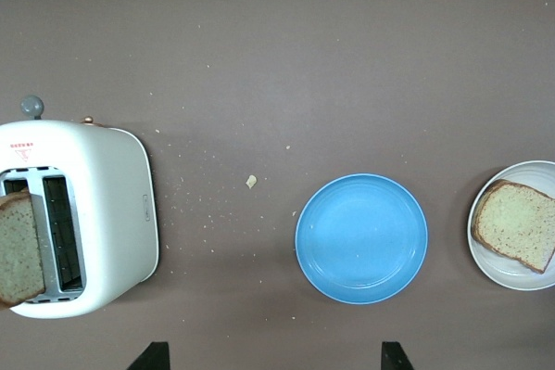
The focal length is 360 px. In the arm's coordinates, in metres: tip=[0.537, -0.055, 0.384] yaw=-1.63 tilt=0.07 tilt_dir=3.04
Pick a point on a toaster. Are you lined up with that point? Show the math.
Toaster: pixel (85, 172)
Spot straight below the gripper: (293, 214)
Error right in the picture ≈ -0.219 m
Error up in the picture ≈ 0.076 m
Picture right, in the arm's axes = (cos(yaw), sin(yaw)) = (cos(-1.63), sin(-1.63)) = (-0.059, -0.998)
Picture up, in the arm's axes = (-sin(yaw), cos(yaw)) = (0.998, -0.059)
Move = error right × picture right + error up × picture up = -0.219 × (-0.059, -0.998) + 0.076 × (0.998, -0.059) = (0.089, 0.214) m
Goal = tip + move = (0.537, -0.055) + (0.089, 0.214) = (0.626, 0.159) m
Distance to move = √(0.089² + 0.214²) = 0.232 m
Lined up (within 0.02 m)? 0.232 ≥ 0.02, so no
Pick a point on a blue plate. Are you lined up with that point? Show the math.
Blue plate: pixel (361, 239)
Spot straight below the gripper: (293, 214)
Error right in the picture ≈ 0.105 m
Error up in the picture ≈ -0.040 m
Picture right, in the arm's axes = (cos(yaw), sin(yaw)) = (cos(-1.63), sin(-1.63)) = (-0.059, -0.998)
Picture up, in the arm's axes = (-sin(yaw), cos(yaw)) = (0.998, -0.059)
Move = error right × picture right + error up × picture up = 0.105 × (-0.059, -0.998) + (-0.040) × (0.998, -0.059) = (-0.046, -0.102) m
Goal = tip + move = (0.537, -0.055) + (-0.046, -0.102) = (0.491, -0.157) m
Distance to move = √((-0.046)² + (-0.102)²) = 0.112 m
Lined up (within 0.02 m)? 0.112 ≥ 0.02, so no
